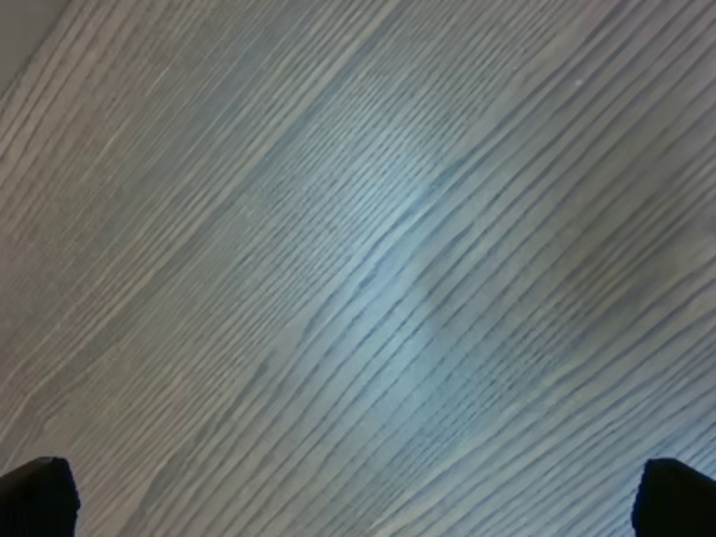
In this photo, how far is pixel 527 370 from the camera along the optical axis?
335 mm

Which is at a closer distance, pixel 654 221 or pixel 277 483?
pixel 654 221

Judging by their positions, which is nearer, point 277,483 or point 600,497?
point 600,497

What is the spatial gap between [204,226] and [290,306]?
0.074 metres

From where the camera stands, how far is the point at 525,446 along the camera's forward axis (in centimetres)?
33.8

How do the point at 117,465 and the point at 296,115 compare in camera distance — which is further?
the point at 117,465

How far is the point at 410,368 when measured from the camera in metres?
0.349

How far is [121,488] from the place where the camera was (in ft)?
1.307

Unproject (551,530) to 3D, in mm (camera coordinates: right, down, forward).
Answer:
(111, 151, 339)

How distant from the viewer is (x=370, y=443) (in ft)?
1.173

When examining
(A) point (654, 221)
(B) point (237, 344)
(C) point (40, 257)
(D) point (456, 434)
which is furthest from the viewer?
(C) point (40, 257)

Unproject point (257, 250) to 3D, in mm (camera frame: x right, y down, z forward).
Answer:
(-62, -11, 363)

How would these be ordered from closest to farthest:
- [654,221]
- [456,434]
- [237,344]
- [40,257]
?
[654,221]
[456,434]
[237,344]
[40,257]

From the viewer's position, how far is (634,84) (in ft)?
1.022

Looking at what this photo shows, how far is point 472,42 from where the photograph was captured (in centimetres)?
32.8

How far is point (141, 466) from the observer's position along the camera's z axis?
0.394 m

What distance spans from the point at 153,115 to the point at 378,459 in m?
0.256

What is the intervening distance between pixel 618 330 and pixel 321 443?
0.185 m

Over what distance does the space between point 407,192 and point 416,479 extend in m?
0.171

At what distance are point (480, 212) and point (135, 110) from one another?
0.225m

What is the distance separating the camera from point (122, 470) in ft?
1.303

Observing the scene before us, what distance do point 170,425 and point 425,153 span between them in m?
0.239

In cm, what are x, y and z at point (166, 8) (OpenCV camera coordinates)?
(-11.8, -16.1, 36.4)
